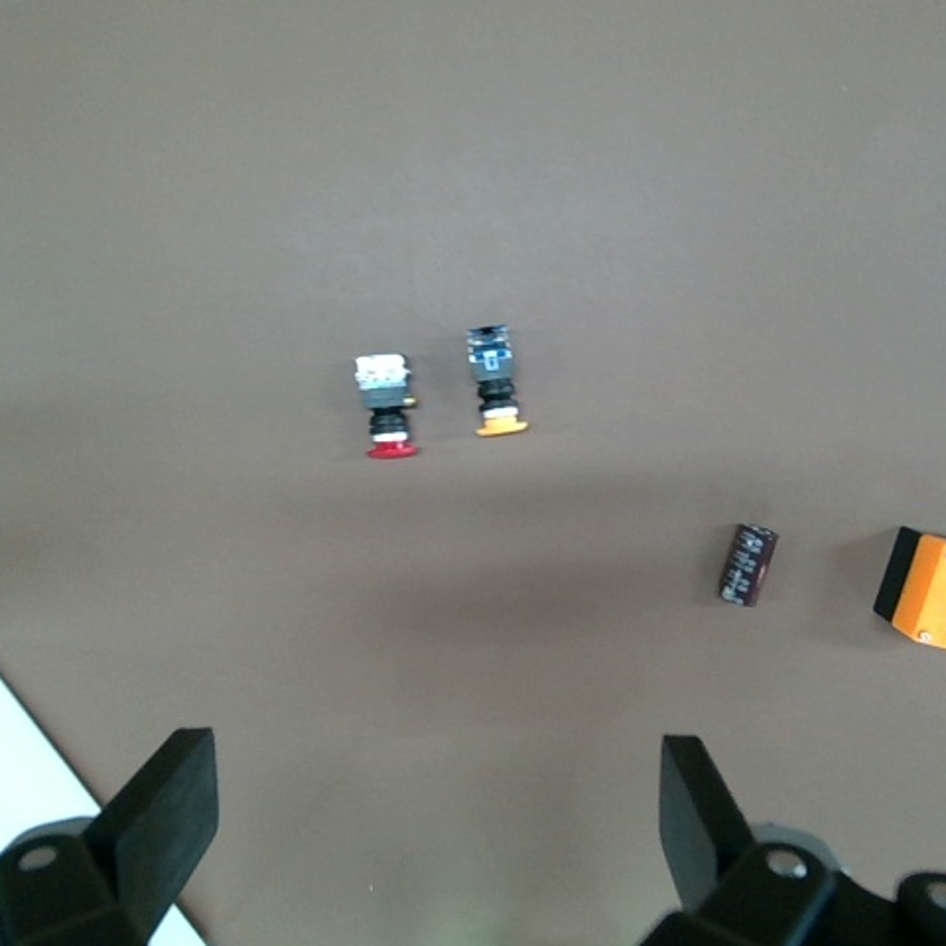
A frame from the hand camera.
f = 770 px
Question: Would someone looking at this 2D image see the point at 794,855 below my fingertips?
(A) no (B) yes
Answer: B

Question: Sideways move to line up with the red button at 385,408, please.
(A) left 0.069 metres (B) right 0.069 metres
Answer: A

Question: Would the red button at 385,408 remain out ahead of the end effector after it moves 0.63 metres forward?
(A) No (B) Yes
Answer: A

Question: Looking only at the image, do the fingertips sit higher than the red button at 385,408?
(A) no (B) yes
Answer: A

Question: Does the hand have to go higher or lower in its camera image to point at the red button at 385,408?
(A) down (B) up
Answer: B

